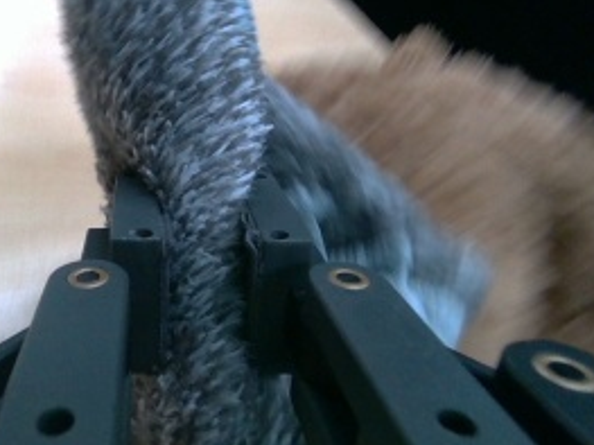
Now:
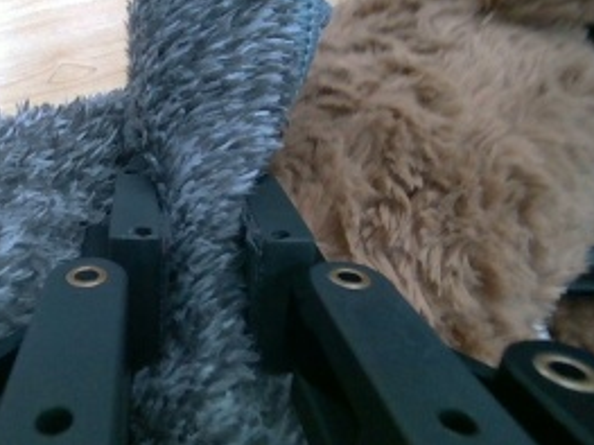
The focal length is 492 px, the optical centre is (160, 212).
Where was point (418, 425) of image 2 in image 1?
on the gripper
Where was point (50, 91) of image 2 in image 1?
hidden
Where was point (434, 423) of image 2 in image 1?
on the gripper
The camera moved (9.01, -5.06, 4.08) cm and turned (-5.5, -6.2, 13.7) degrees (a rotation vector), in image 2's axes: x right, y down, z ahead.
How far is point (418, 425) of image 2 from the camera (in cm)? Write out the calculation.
Match in image 1: it moves with the camera, so can't triangulate
Estimated depth: about 5.0 cm
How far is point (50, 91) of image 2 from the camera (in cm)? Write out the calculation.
Match in image 1: hidden, so can't triangulate
Estimated depth: about 27.4 cm
